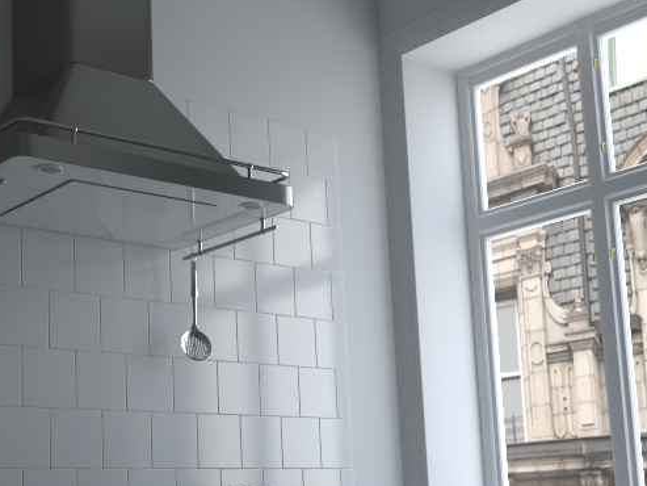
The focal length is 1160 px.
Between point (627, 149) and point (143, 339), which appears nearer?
point (143, 339)

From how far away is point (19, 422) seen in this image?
3.09m

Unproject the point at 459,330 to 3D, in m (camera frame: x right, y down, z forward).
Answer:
(0.50, 0.32, 4.26)

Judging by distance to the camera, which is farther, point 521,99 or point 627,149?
point 521,99

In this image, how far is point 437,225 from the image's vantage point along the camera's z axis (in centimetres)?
430

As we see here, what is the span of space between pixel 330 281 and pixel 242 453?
718mm

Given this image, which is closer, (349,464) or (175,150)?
(175,150)

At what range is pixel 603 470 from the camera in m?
3.87

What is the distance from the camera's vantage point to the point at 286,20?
412 cm

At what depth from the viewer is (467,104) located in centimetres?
450

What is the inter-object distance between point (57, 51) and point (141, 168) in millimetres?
509

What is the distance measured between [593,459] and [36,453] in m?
1.88

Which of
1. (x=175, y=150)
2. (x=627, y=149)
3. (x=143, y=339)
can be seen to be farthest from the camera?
(x=627, y=149)

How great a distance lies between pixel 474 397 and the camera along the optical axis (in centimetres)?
424

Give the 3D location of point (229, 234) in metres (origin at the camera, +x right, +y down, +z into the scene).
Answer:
(-0.30, -0.03, 3.73)

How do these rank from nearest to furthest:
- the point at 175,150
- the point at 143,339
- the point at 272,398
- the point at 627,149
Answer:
the point at 175,150
the point at 143,339
the point at 272,398
the point at 627,149

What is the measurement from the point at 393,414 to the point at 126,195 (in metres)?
1.51

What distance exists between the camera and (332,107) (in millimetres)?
4184

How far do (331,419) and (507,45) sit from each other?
1.52 metres

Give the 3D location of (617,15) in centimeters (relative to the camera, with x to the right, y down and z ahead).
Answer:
(99, -77, 405)

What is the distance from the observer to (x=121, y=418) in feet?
10.9

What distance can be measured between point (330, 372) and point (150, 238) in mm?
843

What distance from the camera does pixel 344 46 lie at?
429cm
